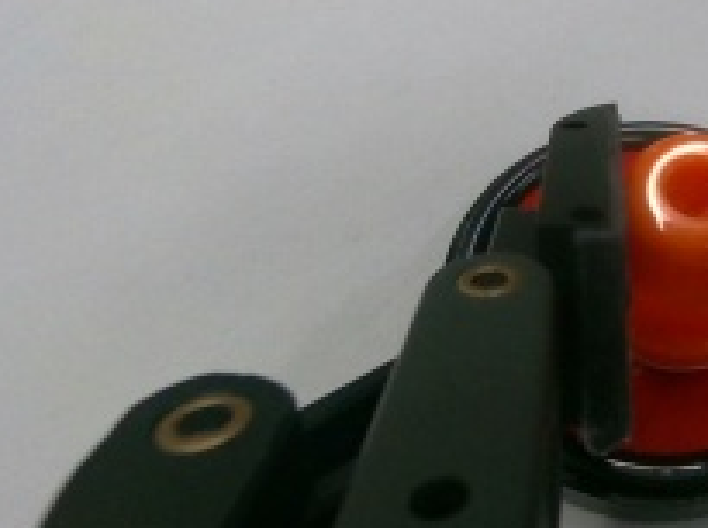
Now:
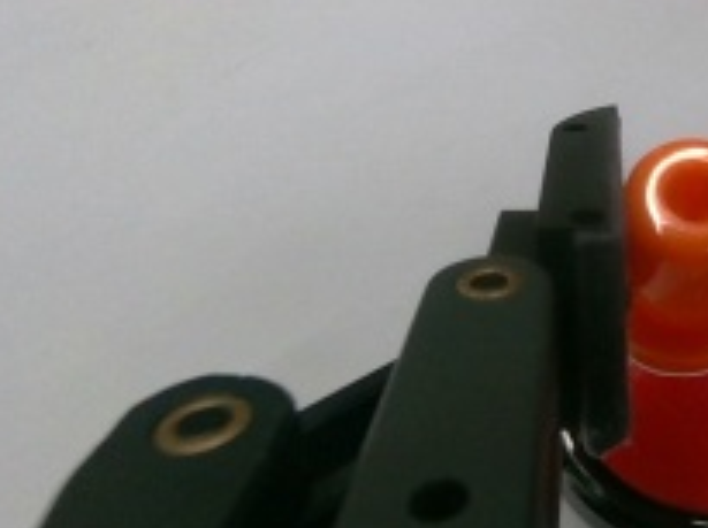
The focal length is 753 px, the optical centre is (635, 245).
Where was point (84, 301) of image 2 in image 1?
out of view
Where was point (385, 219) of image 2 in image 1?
[283, 127]
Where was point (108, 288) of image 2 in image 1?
out of view
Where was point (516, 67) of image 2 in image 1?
out of view
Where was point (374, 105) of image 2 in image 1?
out of view
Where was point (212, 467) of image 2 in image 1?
on the gripper
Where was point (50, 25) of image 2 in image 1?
out of view
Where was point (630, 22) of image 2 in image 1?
out of view
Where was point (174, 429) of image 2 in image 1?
on the gripper
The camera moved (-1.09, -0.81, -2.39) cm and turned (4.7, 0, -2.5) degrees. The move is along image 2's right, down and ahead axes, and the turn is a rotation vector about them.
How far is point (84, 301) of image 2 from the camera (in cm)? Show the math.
In image 1: out of view, so can't triangulate
Depth by eye ≈ 15.3 cm
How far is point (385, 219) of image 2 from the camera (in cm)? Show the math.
In image 1: (283, 127)
Lens distortion: small
Without the rotation = (283, 127) rotated by (-4.7, 0, 2.5) degrees = (291, 175)
Parallax in x = 291 - 385 = -94 px
Pixels from centre = 291 - 635 = -344 px
Depth = (focal length × move right - pixels from centre × move ahead) / parallax = (753 × (-1.09) - (-344) × (-2.39)) / (-94) = (-820.77 - 822.16) / (-94) = -1642.93 / (-94) = 17.5 cm
